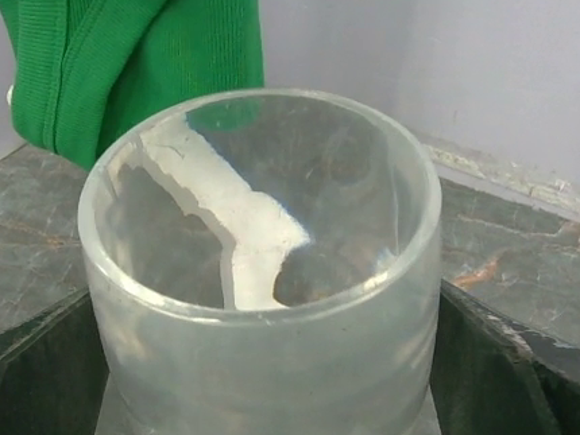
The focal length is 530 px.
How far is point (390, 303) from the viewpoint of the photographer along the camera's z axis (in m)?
0.090

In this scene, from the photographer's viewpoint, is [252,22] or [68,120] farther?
[68,120]

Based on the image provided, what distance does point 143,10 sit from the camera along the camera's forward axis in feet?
0.661

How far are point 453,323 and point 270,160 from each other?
0.191 feet

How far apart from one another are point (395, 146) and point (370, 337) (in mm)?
44

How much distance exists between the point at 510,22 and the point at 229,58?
172mm

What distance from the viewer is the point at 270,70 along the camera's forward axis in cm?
40.8

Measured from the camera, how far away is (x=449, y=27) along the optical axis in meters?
0.311

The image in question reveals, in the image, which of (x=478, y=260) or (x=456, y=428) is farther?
(x=478, y=260)

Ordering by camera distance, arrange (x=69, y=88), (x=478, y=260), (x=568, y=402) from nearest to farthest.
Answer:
1. (x=568, y=402)
2. (x=69, y=88)
3. (x=478, y=260)

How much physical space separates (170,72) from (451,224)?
0.198 m

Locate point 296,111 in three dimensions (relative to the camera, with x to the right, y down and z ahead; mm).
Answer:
(1, -25, 125)

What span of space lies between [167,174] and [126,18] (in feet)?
0.369

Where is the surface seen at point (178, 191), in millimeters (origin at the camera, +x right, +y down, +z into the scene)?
(-27, -6, 128)

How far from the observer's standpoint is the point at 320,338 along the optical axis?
0.277ft

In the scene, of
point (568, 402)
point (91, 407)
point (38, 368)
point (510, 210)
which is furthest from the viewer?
point (510, 210)

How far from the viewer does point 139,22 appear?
205mm

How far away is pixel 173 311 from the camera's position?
82 millimetres

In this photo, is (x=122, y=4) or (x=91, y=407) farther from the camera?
(x=122, y=4)

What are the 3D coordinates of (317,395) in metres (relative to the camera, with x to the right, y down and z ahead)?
(0.005, 0.031, 0.091)

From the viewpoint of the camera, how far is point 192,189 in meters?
0.130

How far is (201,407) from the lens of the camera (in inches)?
3.64

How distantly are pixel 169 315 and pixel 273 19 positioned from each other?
0.336 m
